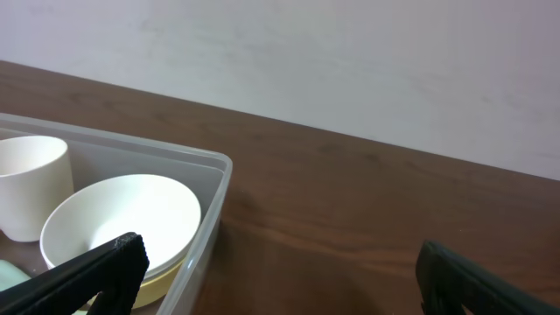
The distance separating the container at pixel (x=109, y=154) from the fingertips is 10.2 inches.
Straight-line range from the fingertips to the white bowl at pixel (x=144, y=205): 8.8 inches.
To reach the white cup at pixel (x=36, y=173), the hand has to go left.
